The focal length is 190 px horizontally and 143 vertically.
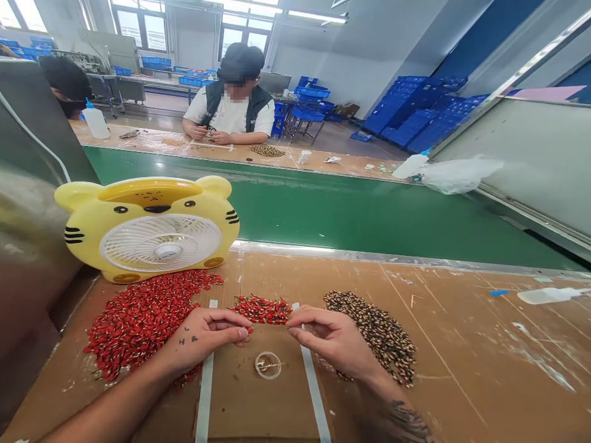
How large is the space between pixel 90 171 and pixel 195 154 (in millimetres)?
716

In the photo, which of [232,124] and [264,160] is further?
[232,124]

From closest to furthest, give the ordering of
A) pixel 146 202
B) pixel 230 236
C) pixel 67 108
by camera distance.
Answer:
pixel 146 202 → pixel 230 236 → pixel 67 108

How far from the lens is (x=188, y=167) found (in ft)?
2.320

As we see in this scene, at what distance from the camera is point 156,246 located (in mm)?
243

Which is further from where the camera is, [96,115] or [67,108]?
[67,108]

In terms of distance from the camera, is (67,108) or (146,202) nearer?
(146,202)

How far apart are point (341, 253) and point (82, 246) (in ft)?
1.891

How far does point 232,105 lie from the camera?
1.057 m

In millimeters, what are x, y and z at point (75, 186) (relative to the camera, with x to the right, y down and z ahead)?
(-231, -50, 144)

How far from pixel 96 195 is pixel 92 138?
1.005m

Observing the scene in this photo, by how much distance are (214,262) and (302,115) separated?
362.3 centimetres

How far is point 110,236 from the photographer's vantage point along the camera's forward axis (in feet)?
0.631

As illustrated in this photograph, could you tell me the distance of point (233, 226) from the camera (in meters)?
0.311

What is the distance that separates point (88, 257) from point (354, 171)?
120.5 centimetres

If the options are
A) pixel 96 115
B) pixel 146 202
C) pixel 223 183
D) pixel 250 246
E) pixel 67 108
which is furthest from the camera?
pixel 67 108

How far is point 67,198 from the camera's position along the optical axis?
0.470 feet

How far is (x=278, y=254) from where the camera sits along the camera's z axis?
1.674 feet

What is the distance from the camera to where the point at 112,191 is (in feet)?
0.531

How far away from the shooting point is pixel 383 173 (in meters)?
1.279

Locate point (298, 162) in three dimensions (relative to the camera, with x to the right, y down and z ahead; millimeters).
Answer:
(6, -414, 1075)

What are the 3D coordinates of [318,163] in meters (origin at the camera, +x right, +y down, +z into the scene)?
(0.109, -0.414, 1.134)

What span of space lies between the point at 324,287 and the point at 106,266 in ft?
1.482
